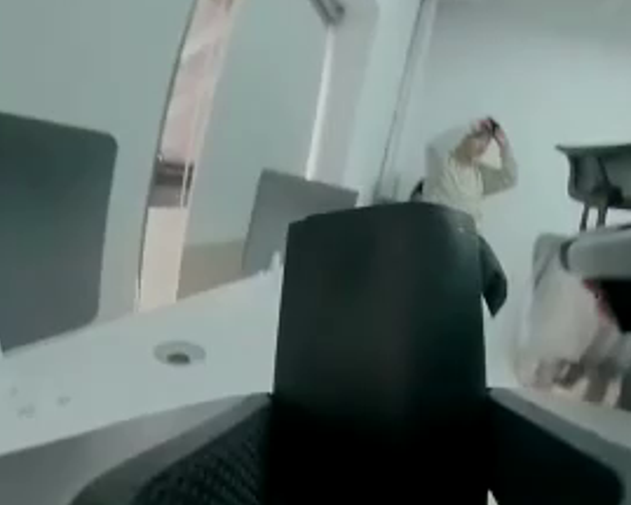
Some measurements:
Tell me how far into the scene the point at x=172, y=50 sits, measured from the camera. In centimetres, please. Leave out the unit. 62.9
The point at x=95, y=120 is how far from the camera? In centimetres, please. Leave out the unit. 53.2
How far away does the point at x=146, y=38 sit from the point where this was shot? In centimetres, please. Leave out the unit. 56.3
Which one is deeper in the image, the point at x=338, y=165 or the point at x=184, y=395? point at x=338, y=165
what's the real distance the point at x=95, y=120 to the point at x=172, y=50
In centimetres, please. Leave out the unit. 21.8
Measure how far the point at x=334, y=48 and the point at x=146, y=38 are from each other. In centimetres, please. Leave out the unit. 104.8
